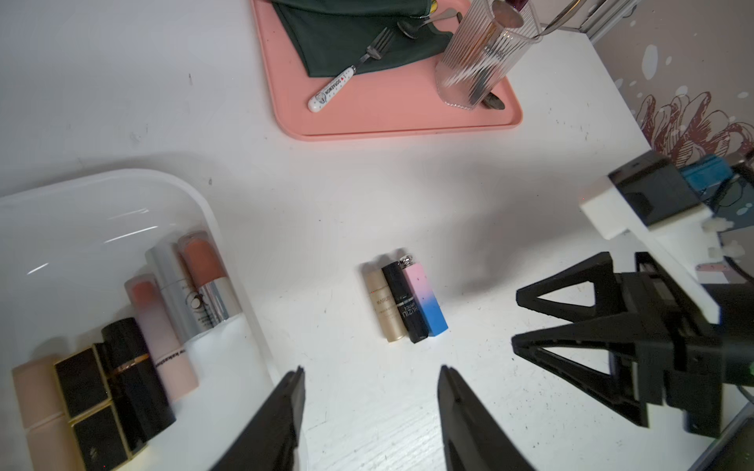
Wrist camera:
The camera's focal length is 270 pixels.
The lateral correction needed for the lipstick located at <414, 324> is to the right.
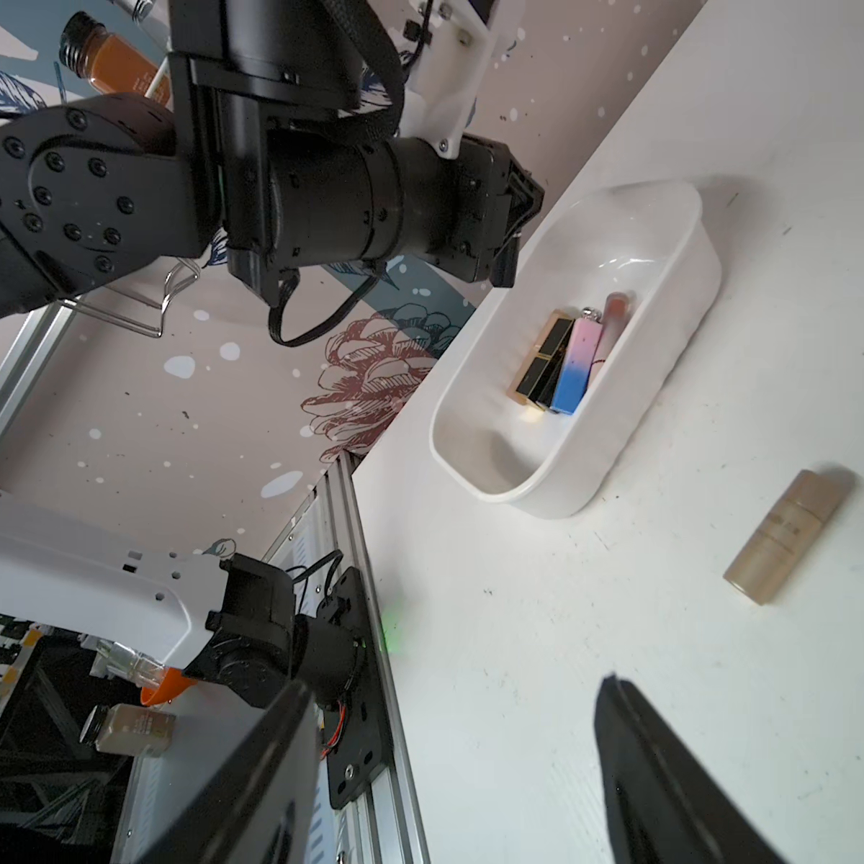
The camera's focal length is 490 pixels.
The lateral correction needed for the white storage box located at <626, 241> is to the right.
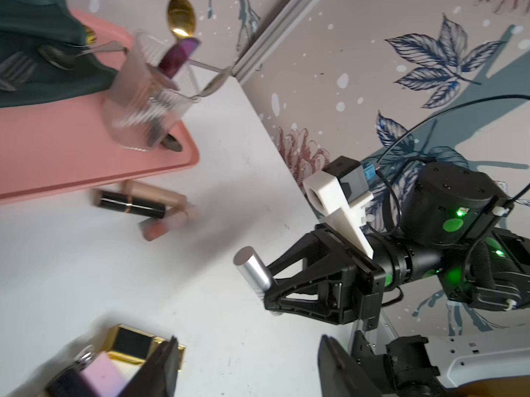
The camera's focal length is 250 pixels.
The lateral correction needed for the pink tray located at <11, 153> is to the left.
